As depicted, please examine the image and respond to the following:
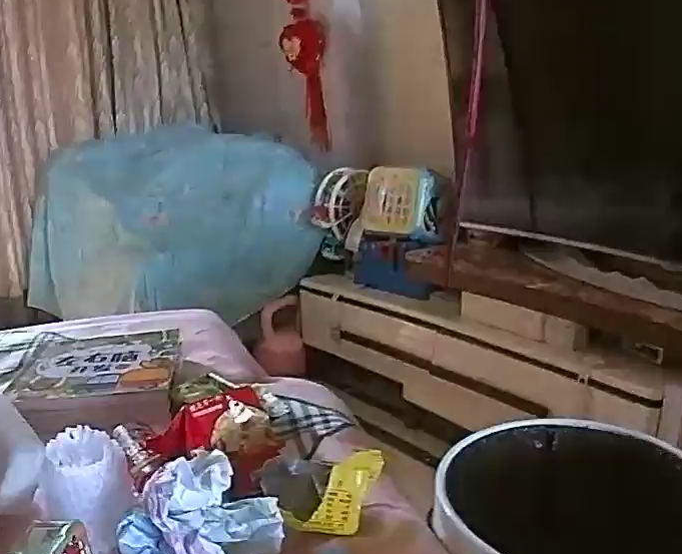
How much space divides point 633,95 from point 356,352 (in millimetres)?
983

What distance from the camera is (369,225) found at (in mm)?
1733

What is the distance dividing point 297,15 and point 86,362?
173.6cm

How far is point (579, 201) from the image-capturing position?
1.330 meters

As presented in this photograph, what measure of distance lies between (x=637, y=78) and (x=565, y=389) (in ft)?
2.147

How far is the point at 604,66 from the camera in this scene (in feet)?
3.910

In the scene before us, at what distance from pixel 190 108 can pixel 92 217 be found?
0.912 metres

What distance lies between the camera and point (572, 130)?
1.303m

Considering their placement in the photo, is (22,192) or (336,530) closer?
(336,530)

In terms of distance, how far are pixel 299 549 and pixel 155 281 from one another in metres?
1.469

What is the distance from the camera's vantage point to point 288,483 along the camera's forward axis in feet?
1.079

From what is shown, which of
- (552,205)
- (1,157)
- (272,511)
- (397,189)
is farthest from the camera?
(1,157)

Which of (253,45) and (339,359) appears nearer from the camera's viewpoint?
(339,359)

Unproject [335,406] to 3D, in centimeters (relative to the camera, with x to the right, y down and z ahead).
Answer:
(-0.3, 10.5, 49.9)

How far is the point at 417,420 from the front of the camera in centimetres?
152.1

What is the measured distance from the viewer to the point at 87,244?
1.909 meters

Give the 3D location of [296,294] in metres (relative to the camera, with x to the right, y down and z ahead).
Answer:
(-0.133, 0.052, 1.867)

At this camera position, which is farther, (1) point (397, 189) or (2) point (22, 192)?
(2) point (22, 192)

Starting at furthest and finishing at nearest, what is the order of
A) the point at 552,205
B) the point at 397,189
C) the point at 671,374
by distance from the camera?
the point at 397,189, the point at 552,205, the point at 671,374

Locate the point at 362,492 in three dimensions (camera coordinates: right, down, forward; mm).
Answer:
(14, 114, 320)

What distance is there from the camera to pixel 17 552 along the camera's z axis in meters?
0.230

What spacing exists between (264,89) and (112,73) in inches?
25.27

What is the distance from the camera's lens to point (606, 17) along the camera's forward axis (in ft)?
3.772
